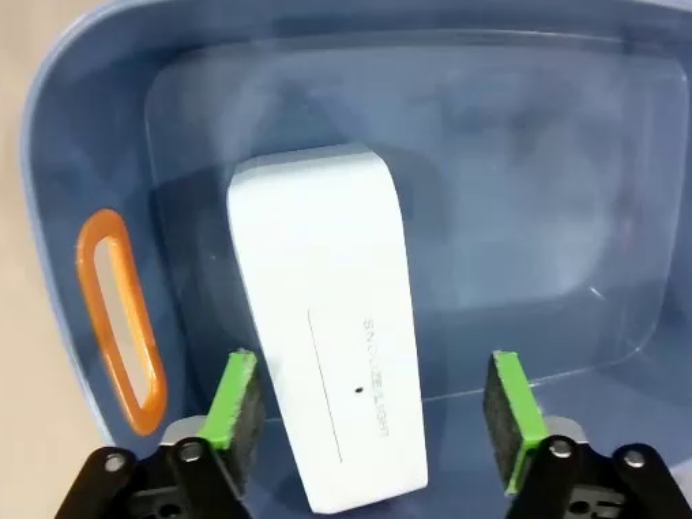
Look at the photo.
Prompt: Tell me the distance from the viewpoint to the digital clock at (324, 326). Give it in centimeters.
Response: 14.3 cm

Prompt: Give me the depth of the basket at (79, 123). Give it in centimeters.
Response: 12.8 cm

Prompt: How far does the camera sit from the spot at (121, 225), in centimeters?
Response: 15.9 cm

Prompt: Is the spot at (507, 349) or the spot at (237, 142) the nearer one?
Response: the spot at (237, 142)

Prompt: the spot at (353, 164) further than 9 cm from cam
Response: yep

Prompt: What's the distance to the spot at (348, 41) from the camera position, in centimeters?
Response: 18.6 cm

